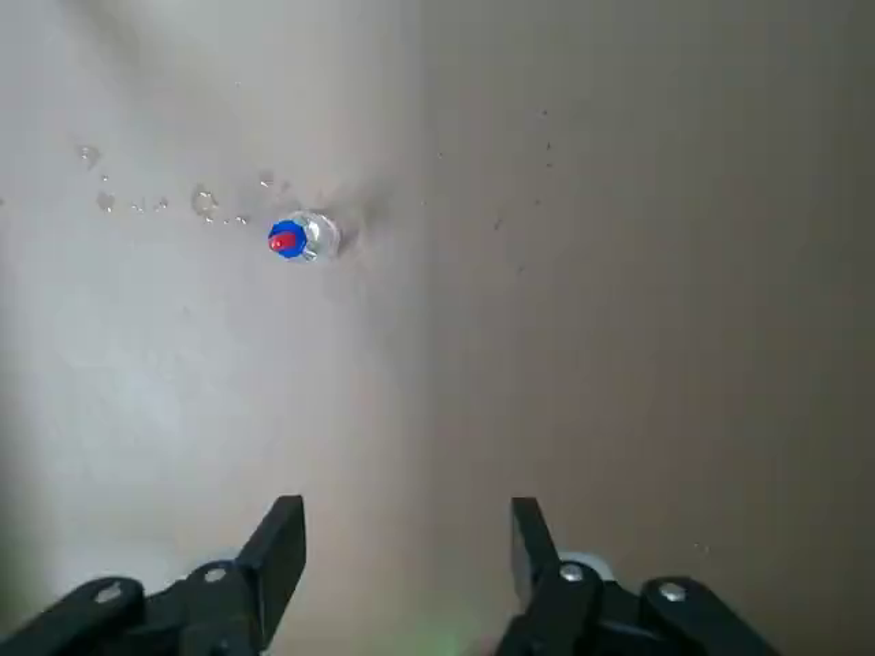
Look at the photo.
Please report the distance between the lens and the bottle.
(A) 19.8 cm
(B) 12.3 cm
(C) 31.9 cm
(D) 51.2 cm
D
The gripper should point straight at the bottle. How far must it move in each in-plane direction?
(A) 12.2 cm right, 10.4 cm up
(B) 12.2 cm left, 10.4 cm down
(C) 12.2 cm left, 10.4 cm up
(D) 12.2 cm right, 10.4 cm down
C
